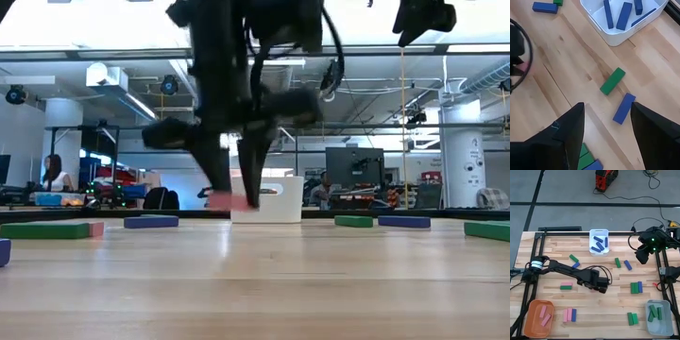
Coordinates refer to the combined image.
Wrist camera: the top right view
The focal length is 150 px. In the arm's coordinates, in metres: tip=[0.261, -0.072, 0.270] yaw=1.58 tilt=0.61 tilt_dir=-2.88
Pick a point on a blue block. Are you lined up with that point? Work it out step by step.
Blue block: at (624, 108)
Where the gripper would land if it went straight down: (620, 116)
Gap right in the image ≈ 0.010 m
Gap up in the image ≈ 0.020 m
Image right, in the arm's axes = (cos(yaw), sin(yaw)) = (cos(1.58), sin(1.58)) = (-0.009, 1.000)
Image up, in the arm's axes = (-sin(yaw), cos(yaw)) = (-1.000, -0.009)
Move = gap right × image right + gap up × image up = 0.010 × (-0.009, 1.000) + 0.020 × (-1.000, -0.009) = (-0.020, 0.010) m
New position = tip + move = (0.261, -0.072) + (-0.020, 0.010) = (0.241, -0.062) m
Length of the move = √((-0.020)² + 0.010²) = 0.022 m
Lined up (within 0.02 m)? 0.022 ≥ 0.02, so no
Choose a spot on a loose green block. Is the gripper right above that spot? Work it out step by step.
Loose green block: at (612, 81)
Where the gripper would land if it went straight down: (620, 116)
Gap right in the image ≈ -0.016 m
Gap up in the image ≈ 0.087 m
Image right, in the arm's axes = (cos(yaw), sin(yaw)) = (cos(1.58), sin(1.58)) = (-0.009, 1.000)
Image up, in the arm's axes = (-sin(yaw), cos(yaw)) = (-1.000, -0.009)
Move = gap right × image right + gap up × image up = -0.016 × (-0.009, 1.000) + 0.087 × (-1.000, -0.009) = (-0.087, -0.017) m
New position = tip + move = (0.261, -0.072) + (-0.087, -0.017) = (0.174, -0.089) m
Length of the move = √((-0.087)² + (-0.017)²) = 0.089 m
Lined up (within 0.02 m)? 0.089 ≥ 0.02, so no
